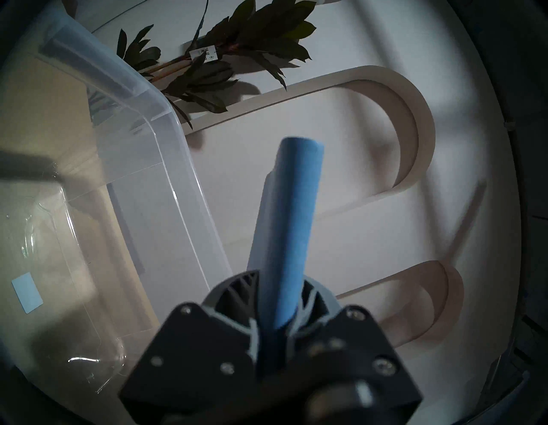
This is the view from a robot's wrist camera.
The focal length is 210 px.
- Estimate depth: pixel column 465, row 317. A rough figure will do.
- 4 feet.
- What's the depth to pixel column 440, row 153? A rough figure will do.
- 4 feet.
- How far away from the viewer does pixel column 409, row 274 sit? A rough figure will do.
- 5 feet.
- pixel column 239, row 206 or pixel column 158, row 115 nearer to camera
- Pixel column 158, row 115.
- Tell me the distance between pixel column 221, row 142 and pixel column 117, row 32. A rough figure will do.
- 4 feet.
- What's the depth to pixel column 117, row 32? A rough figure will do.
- 4 feet.
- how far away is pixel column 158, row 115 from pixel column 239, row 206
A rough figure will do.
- 4 feet.
